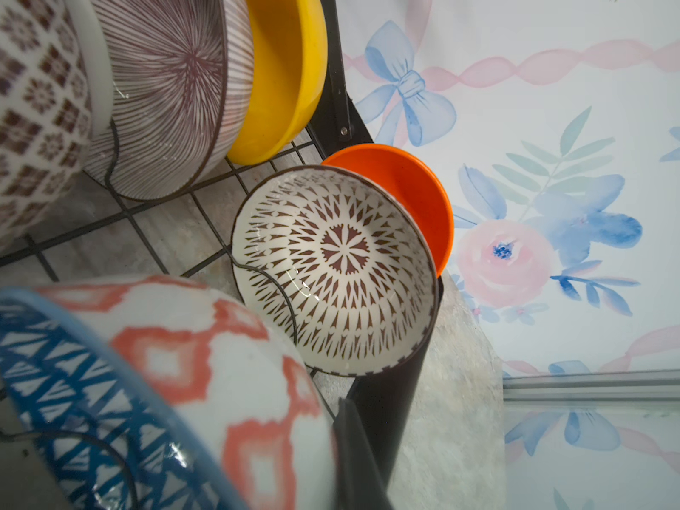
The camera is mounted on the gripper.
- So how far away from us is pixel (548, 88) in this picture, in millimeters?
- I'd say 325 millimeters.
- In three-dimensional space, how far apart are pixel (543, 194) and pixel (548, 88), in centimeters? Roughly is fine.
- Looks like 11 centimeters.
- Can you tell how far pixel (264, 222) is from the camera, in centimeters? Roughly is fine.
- Pixel (264, 222) sits about 17 centimeters away.
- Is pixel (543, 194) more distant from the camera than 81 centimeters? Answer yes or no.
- No.
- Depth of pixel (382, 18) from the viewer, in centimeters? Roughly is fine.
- It's about 34 centimeters away.
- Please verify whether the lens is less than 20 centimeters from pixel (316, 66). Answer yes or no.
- Yes.
